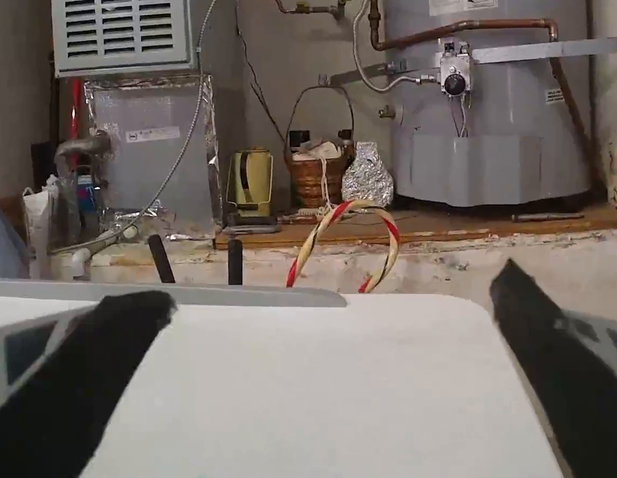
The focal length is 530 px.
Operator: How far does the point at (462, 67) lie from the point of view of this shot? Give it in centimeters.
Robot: About 126.6 cm
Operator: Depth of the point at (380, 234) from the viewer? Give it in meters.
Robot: About 1.346 m
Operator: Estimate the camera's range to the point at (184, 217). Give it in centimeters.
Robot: About 150.5 cm
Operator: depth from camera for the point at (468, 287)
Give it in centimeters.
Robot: About 133.1 cm
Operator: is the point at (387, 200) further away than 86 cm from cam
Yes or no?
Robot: Yes
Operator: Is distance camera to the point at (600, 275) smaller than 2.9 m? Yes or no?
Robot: Yes
